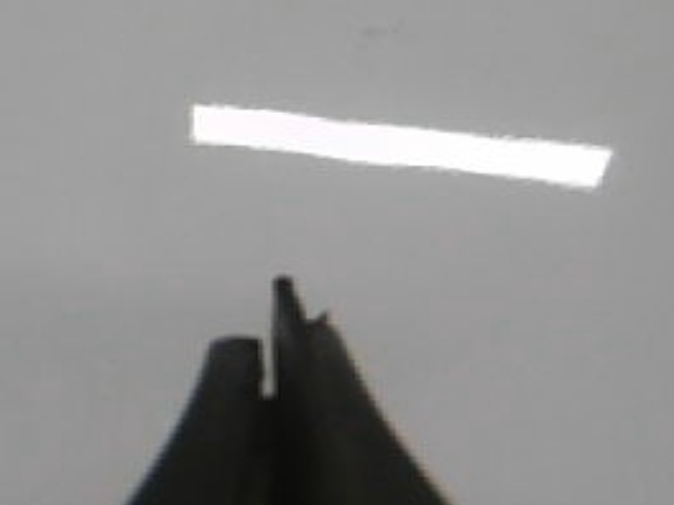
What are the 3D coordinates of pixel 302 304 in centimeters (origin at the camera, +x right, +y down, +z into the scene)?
(-0.9, 1.3, 32.9)

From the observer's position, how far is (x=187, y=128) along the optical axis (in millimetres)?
330

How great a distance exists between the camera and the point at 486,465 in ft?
1.104

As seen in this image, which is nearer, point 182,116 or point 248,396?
point 248,396

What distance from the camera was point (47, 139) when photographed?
0.329 m

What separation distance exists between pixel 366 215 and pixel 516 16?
6.6 centimetres

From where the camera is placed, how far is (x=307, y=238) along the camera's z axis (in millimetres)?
332

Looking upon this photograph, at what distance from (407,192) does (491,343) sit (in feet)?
0.145

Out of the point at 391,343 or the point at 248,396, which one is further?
the point at 391,343

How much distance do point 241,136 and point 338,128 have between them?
0.026 metres

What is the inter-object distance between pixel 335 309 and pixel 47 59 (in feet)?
0.332

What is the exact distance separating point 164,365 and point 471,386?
7.9 cm

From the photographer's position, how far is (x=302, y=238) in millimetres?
332

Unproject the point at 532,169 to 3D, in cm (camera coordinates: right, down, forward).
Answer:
(5.1, -2.2, 33.4)

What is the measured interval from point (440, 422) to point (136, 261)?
0.089 meters

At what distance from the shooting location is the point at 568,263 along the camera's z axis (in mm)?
335

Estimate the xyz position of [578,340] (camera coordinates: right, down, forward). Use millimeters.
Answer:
(62, 22, 336)

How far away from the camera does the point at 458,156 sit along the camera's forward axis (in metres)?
0.333

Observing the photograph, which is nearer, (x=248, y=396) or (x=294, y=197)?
(x=248, y=396)

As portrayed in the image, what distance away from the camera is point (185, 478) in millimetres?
89

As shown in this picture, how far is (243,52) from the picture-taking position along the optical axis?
0.330 m
